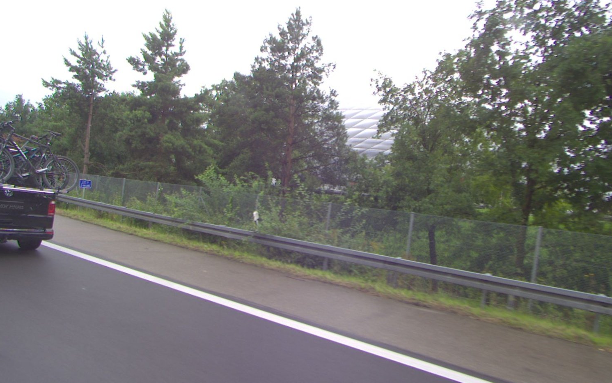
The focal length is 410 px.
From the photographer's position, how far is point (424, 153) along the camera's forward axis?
19487mm

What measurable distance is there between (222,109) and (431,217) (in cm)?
952

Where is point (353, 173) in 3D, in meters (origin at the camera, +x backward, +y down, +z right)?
(-18.50, -0.78, 2.16)

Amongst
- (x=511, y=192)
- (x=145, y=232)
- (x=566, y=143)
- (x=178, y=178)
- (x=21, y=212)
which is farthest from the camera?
(x=178, y=178)

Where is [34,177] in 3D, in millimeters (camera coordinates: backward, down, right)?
(-6711, -215, -4412)

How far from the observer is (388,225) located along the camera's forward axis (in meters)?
20.9

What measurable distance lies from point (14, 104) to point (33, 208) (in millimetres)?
81181

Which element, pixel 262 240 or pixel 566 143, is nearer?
pixel 262 240

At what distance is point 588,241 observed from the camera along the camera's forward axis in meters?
12.7

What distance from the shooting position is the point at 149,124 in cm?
2295

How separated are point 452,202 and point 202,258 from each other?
1027 centimetres

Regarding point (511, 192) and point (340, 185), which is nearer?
point (511, 192)

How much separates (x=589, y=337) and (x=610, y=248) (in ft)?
22.4

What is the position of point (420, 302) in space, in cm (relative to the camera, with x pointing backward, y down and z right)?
(-819, 220, 237)

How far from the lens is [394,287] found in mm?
9506

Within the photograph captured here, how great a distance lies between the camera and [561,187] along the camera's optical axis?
12.6m

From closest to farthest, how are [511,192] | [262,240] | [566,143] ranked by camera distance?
[262,240] → [566,143] → [511,192]

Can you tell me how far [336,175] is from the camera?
66.8 feet

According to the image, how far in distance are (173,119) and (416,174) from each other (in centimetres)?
1508

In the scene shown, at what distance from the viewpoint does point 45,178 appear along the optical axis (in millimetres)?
6810

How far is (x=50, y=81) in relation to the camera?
91.5 feet

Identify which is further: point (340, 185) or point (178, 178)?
point (178, 178)

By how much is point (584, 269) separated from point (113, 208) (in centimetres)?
1772
